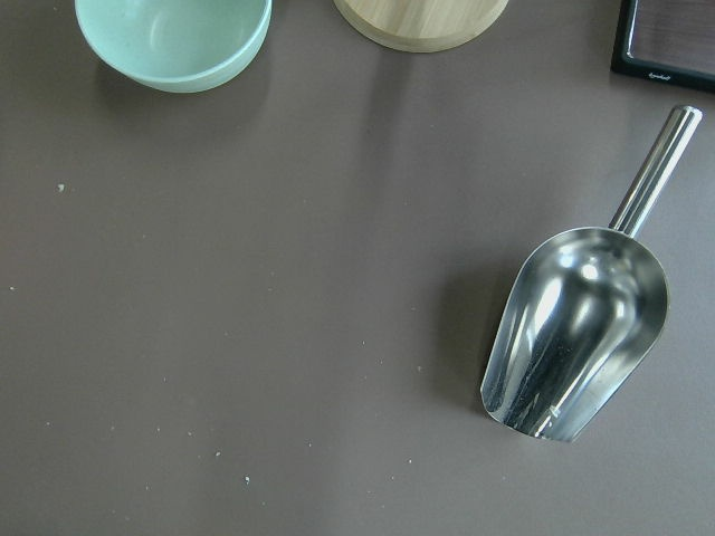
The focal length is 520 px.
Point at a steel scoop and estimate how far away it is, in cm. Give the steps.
Location: (587, 304)
Endpoints: (560, 233), (664, 320)
Apparent size = √((664 − 560)² + (320 − 233)²) = 136 px
Actual size ≈ 8.5 cm
Distance from the camera = focal length × actual size ÷ apparent size = 520 × 8.5 ÷ 136 = 32.5 cm
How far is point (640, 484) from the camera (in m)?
0.354
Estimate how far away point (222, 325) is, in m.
0.373
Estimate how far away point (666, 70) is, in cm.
38.2
